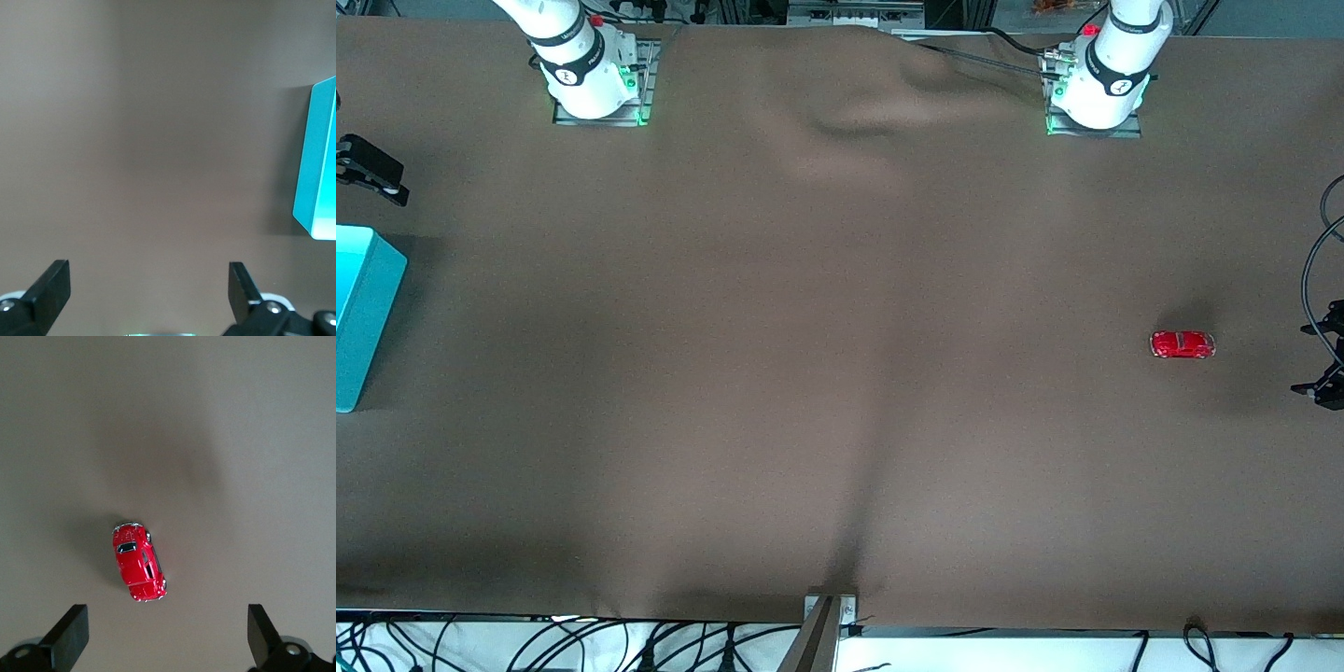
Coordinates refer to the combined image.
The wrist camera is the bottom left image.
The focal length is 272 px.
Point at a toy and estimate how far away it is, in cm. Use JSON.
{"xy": [138, 561], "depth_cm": 32.6}
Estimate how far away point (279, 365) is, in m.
0.286
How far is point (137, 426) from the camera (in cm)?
31.8
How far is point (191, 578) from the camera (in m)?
0.370
